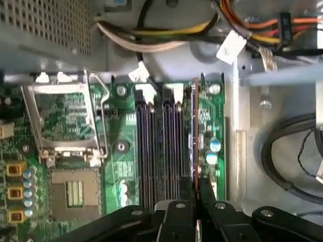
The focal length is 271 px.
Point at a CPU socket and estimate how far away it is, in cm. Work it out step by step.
Position in the image: (73, 187)
Opposite edges: (50, 195), (100, 194)
Span in the image = √((100 − 50)² + (195 − 194)²) = 50 px
Physical span ≈ 3.9 cm
Depth = focal length × physical span ÷ span in the image = 271 × 3.9 ÷ 50 = 21.1 cm
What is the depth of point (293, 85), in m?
0.224
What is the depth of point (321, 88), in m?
0.168
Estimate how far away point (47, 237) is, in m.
0.213
